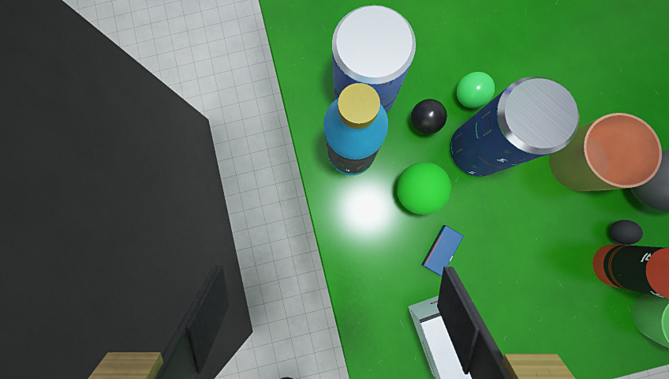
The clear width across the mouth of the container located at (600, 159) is 2.8 inches.
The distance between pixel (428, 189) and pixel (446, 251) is 3.3 inches.
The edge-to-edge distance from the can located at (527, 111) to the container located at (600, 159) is 1.9 inches.
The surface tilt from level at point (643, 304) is 81°.
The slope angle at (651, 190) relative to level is 77°.
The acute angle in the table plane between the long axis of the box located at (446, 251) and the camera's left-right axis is 59°.
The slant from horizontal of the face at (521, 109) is 0°.
